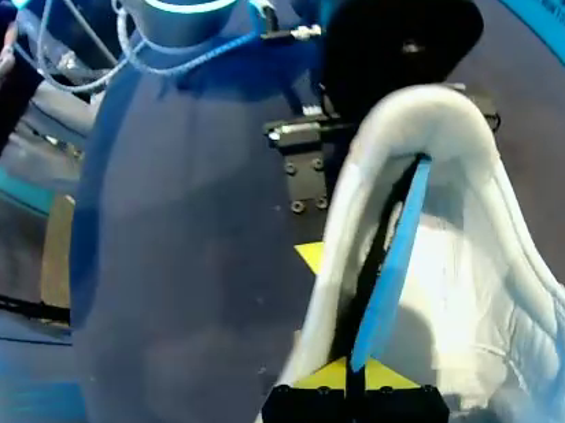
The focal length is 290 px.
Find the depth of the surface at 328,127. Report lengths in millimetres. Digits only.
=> 151
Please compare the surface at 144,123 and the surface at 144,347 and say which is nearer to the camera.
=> surface at 144,347
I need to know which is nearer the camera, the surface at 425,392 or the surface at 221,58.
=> surface at 425,392
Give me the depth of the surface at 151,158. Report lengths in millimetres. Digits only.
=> 283
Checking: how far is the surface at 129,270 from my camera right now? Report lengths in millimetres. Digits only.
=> 240
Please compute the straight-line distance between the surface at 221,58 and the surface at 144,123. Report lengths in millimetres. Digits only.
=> 118
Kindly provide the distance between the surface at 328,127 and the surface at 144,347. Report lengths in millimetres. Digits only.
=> 220
